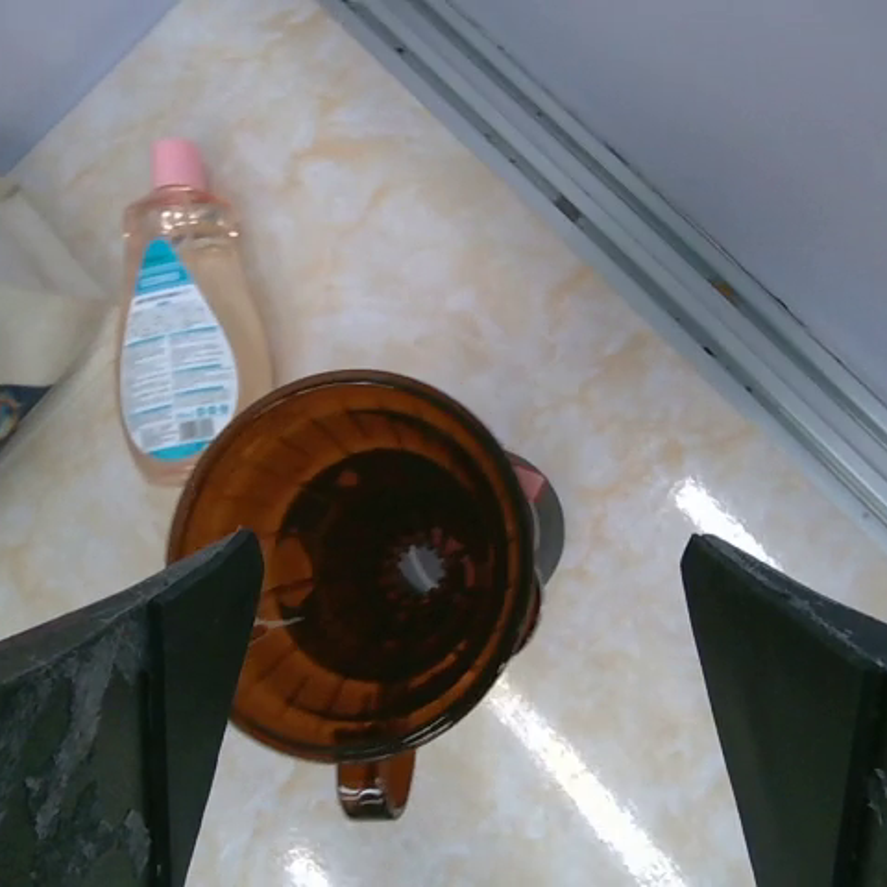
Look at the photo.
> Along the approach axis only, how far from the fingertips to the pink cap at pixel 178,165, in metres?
Approx. 0.317 metres.
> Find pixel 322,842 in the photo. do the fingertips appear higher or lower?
In the photo, the fingertips appear higher than pixel 322,842.
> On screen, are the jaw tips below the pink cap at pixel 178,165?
Yes.
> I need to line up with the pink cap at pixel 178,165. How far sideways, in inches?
About 7.0 inches to the left.
